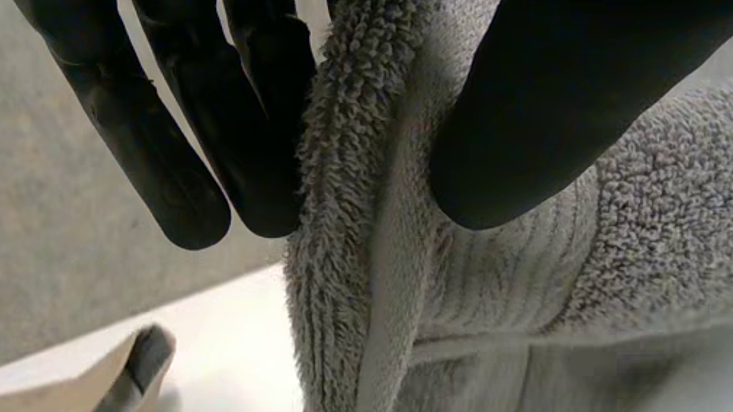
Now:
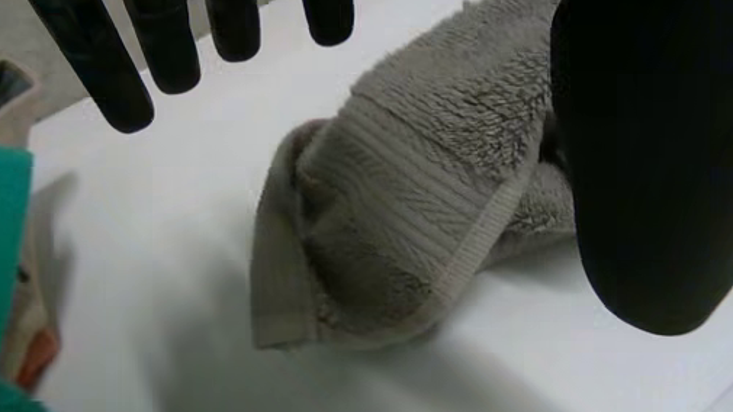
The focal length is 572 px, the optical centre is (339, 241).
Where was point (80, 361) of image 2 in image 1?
out of view
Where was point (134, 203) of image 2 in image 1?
out of view
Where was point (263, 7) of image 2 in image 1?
hidden
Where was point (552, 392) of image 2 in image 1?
out of view
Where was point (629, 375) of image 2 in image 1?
out of view
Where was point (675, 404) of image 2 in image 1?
out of view
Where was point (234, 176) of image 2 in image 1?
out of view
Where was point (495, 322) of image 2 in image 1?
out of view
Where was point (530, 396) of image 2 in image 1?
out of view
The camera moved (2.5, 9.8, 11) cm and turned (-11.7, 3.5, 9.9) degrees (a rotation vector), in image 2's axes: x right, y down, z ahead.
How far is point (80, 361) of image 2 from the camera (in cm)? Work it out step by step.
Match in image 1: out of view, so can't triangulate
Depth by eye ≈ 22.2 cm
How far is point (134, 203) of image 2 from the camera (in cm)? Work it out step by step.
Match in image 1: out of view, so can't triangulate
Depth by eye ≈ 31.0 cm
